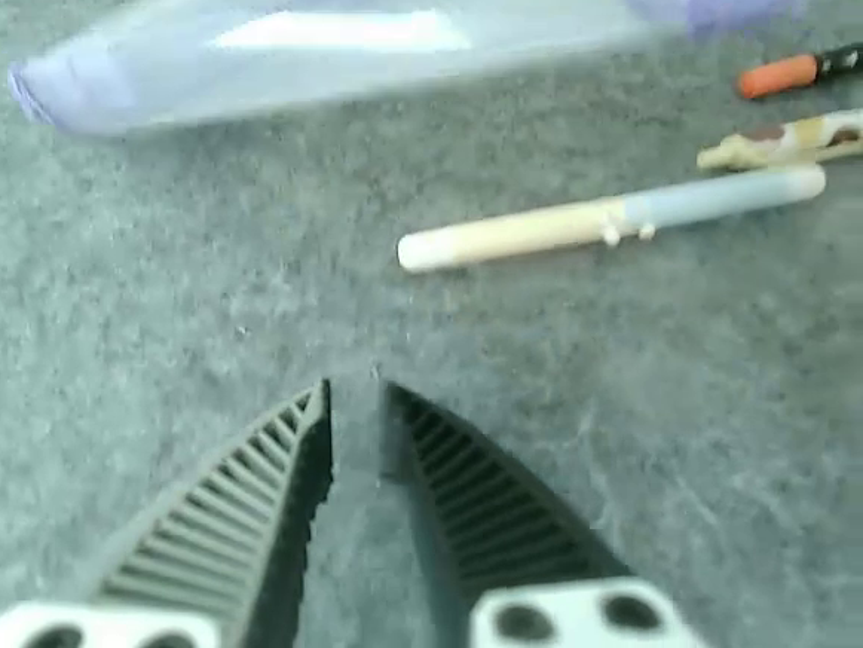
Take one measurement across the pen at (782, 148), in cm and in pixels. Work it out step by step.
Actual size ≈ 1.2 cm
Edges: (778, 126), (785, 164)
Size in the image = sqrt((785 - 778)^2 + (164 - 126)^2) = 39 px
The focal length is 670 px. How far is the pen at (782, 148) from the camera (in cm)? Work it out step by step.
Depth = focal length * actual size / size in the image = 670 * 1.2 / 39 = 20.6 cm
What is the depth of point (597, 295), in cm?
19.3
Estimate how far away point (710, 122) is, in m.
0.217
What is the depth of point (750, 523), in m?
0.171
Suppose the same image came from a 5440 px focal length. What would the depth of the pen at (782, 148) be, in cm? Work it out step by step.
Depth = focal length * actual size / size in the image = 5440 * 1.2 / 39 = 167.4 cm
